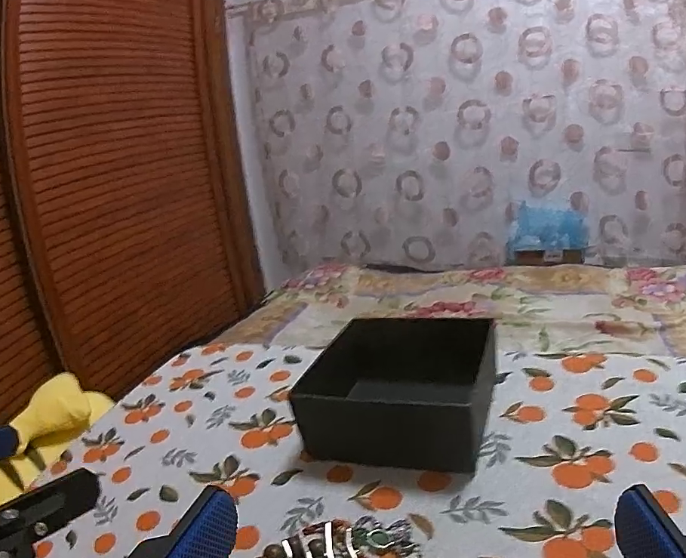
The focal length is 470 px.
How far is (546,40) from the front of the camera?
1790mm

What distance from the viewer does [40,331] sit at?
87.7cm

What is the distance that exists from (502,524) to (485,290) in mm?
1202

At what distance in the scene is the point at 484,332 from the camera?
1.195 feet

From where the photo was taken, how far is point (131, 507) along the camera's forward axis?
30.6cm

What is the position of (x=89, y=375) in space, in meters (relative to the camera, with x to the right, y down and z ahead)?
(-0.600, 0.192, 0.954)

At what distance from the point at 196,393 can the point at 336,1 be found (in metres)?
2.220

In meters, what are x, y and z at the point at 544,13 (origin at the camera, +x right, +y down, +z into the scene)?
(0.834, -1.269, 1.748)

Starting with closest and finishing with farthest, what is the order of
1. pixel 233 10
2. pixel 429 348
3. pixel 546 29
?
pixel 429 348 < pixel 546 29 < pixel 233 10

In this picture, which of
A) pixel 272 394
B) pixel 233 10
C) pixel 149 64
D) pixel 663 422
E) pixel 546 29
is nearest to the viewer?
pixel 663 422

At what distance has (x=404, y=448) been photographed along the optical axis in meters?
0.289

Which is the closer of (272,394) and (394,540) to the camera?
(394,540)

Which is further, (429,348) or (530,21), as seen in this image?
(530,21)

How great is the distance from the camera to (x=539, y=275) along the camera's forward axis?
138.8 centimetres

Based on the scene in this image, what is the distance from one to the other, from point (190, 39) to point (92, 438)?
4.272 ft

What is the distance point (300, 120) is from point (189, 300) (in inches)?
53.06

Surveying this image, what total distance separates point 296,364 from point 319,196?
2007 mm

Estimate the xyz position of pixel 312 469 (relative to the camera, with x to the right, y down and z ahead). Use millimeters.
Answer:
(-25, 135, 316)

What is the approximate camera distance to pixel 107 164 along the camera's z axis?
103.8 centimetres

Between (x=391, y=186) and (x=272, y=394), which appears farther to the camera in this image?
(x=391, y=186)

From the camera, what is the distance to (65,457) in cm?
38.7

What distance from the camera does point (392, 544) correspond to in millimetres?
235

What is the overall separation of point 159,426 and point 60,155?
80.4 centimetres
